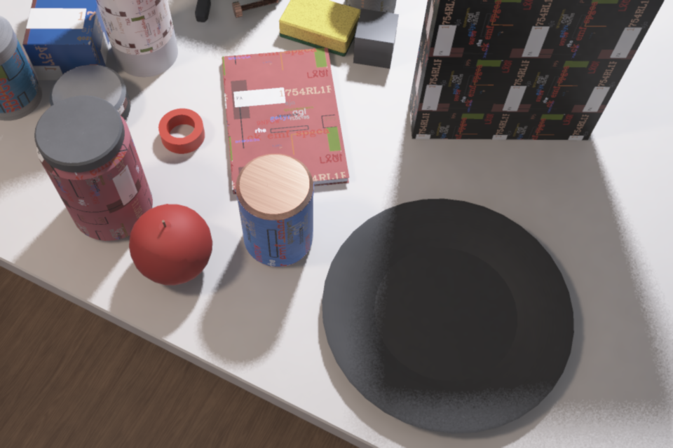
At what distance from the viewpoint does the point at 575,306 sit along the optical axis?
0.799 m

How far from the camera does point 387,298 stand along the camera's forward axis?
793 mm

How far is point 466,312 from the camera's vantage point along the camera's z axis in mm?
788

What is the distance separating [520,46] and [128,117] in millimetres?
447

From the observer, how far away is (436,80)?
803 millimetres

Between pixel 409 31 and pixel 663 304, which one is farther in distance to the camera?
pixel 409 31

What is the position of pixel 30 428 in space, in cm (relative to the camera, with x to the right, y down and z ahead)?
(-61.8, 41.4, 156.2)

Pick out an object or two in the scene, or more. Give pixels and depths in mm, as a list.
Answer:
- bolt (249, 6): 971 mm
- book (284, 112): 894 mm

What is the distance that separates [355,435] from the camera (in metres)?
0.729

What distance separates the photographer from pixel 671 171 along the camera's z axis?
0.884 meters

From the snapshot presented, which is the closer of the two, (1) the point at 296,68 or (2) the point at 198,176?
(2) the point at 198,176

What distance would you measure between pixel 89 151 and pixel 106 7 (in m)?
0.215

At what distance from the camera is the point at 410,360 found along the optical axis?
0.762 m

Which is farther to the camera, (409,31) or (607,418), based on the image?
(409,31)

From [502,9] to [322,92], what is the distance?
0.263 m

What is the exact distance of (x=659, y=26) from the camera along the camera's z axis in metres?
0.991

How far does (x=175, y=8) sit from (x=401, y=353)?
20.83 inches

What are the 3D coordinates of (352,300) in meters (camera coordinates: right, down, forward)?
(0.016, 0.078, 0.783)
